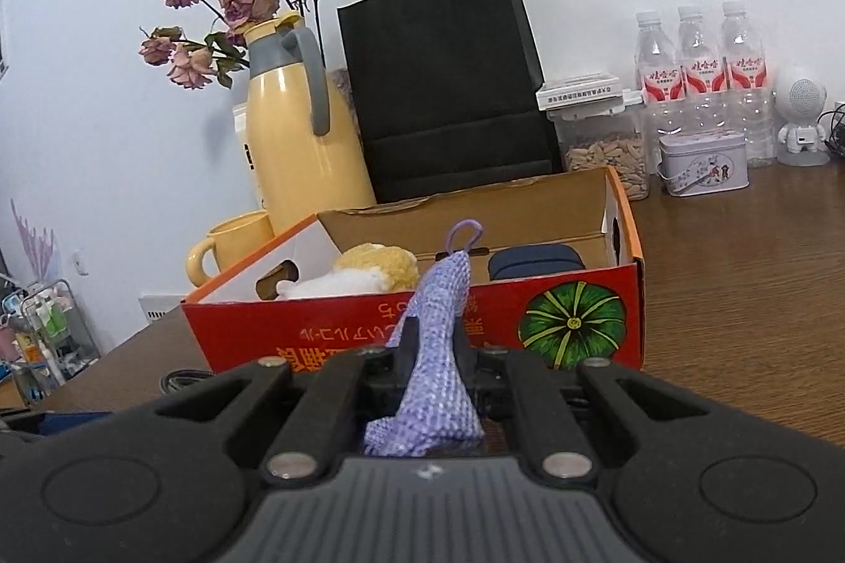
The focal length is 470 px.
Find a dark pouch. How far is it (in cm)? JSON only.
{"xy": [533, 259], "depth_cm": 34.4}
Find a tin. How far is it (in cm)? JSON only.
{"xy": [705, 163], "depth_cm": 47.1}
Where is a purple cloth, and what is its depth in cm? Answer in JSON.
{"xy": [439, 329], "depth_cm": 11.4}
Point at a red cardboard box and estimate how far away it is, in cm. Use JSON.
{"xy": [367, 329], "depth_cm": 27.3}
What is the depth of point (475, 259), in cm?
46.8
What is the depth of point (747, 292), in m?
0.273
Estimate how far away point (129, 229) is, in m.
1.123
